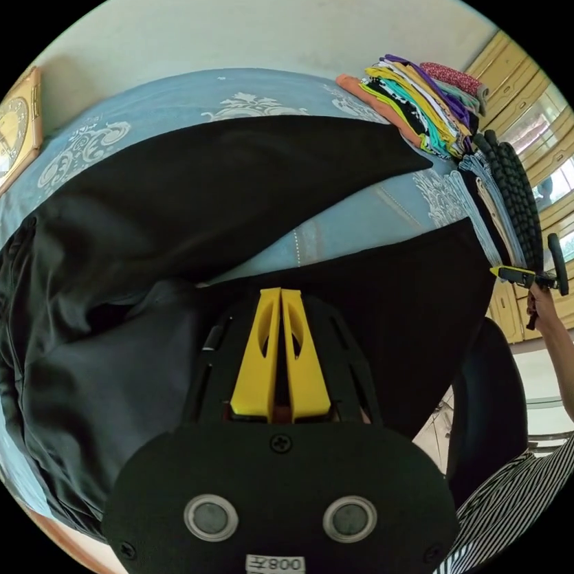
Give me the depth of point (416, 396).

18.7cm

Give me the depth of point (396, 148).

38.6cm

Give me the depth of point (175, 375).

12.8cm

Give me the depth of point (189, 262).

16.8cm

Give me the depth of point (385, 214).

29.3cm

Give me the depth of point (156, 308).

13.0cm

